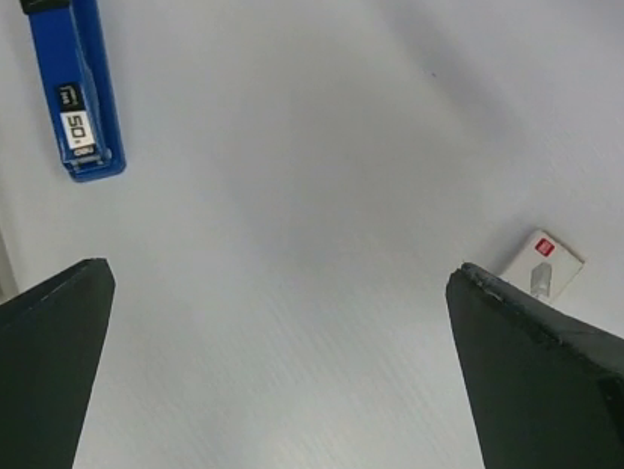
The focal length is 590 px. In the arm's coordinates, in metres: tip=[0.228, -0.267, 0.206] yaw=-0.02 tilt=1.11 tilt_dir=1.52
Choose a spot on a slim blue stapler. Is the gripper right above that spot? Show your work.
Slim blue stapler: pixel (73, 67)
Where the gripper would land: (263, 317)
Offset right in the image ≈ -0.102 m
Offset up in the image ≈ 0.127 m
Image right, in the arm's axes = (cos(yaw), sin(yaw)) = (cos(-0.02), sin(-0.02)) = (1.000, -0.020)
Image up, in the arm's axes = (-sin(yaw), cos(yaw)) = (0.020, 1.000)
Move = offset right · image right + offset up · image up = -0.102 · (1.000, -0.020) + 0.127 · (0.020, 1.000) = (-0.099, 0.129) m
New position = tip + move = (0.228, -0.267) + (-0.099, 0.129) = (0.129, -0.138) m
Distance to move = √((-0.099)² + 0.129²) = 0.163 m
Lined up (within 0.02 m)? 0.163 ≥ 0.02, so no
